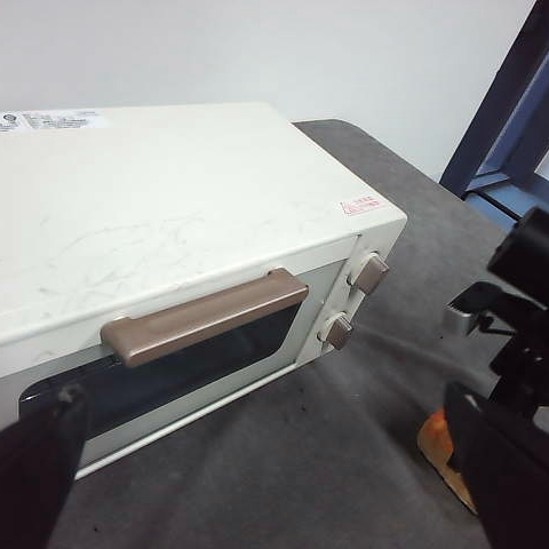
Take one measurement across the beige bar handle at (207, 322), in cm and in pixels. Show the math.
True size ≈ 2.5 cm
Endpoints: (199, 298), (212, 336)
Apparent size = sqrt((212 - 199)^2 + (336 - 298)^2) = 40 px
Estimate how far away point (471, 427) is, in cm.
10.1
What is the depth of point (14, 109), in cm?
64.6
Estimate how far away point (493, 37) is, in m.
1.352
